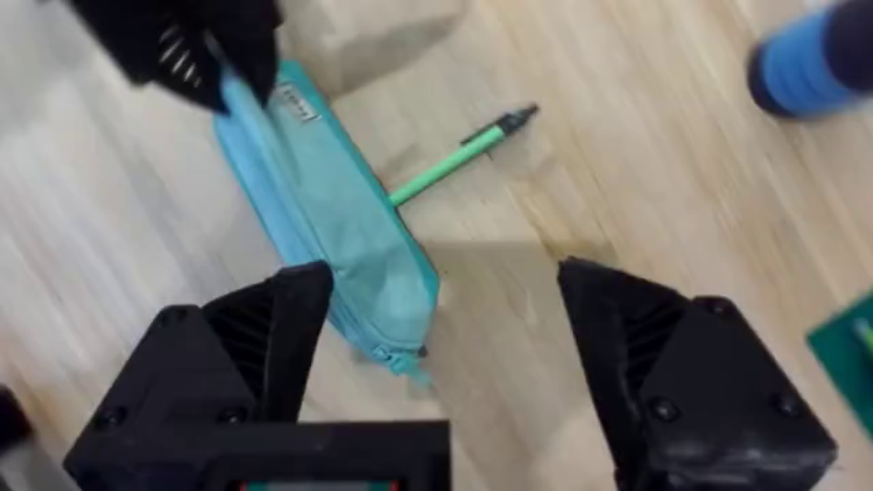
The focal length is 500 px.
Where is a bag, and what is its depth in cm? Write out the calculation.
Position in the image: (302, 169)
Edge pixels: (240, 79), (418, 358)
Apparent size = √((418 − 240)² + (358 − 79)²) = 331 px
True size ≈ 20.3 cm
Distance from the camera = focal length × true size / apparent size = 500 × 20.3 / 331 = 30.7 cm
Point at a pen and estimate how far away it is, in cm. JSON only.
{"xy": [486, 138], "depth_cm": 37.8}
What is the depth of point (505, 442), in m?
0.396
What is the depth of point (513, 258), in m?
0.393
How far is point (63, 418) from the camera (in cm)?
38.5
